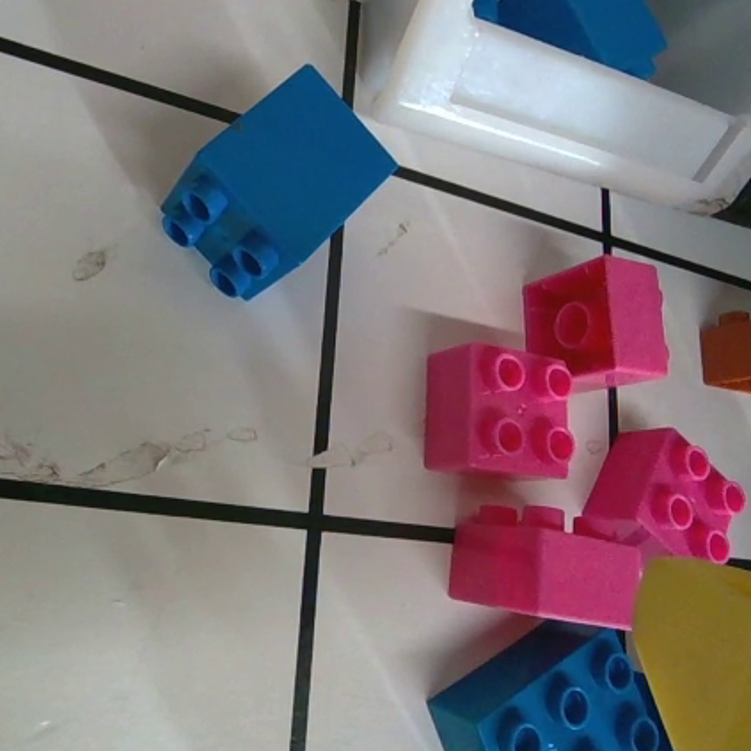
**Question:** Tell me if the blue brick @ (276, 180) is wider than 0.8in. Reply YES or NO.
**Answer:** YES

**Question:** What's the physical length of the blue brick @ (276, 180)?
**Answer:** 1.9in

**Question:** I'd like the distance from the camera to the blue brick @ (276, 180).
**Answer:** 5.9in

